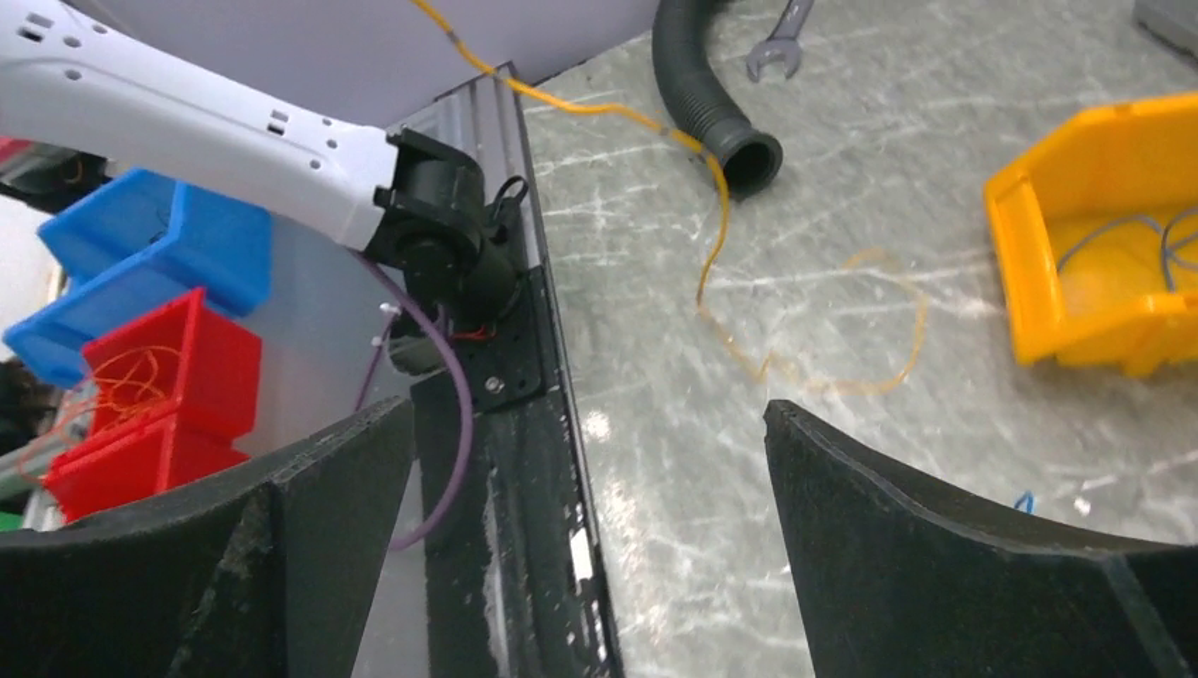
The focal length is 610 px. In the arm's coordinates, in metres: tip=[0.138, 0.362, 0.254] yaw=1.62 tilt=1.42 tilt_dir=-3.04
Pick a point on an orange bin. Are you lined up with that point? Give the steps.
Orange bin: at (1087, 201)
Where the gripper would land if lowered straight down: (754, 575)
Error right in the image ≈ 0.223 m
Error up in the image ≈ 0.190 m
Image right, in the arm's axes = (cos(yaw), sin(yaw)) = (cos(1.62), sin(1.62)) = (-0.049, 0.999)
Image up, in the arm's axes = (-sin(yaw), cos(yaw)) = (-0.999, -0.049)
Move = error right * image right + error up * image up = 0.223 * (-0.049, 0.999) + 0.190 * (-0.999, -0.049) = (-0.201, 0.213) m
New position = tip + move = (0.138, 0.362) + (-0.201, 0.213) = (-0.063, 0.575) m
Length of the move = sqrt((-0.201)^2 + 0.213^2) = 0.293 m
Lined up (within 0.02 m)? 0.293 >= 0.02, so no
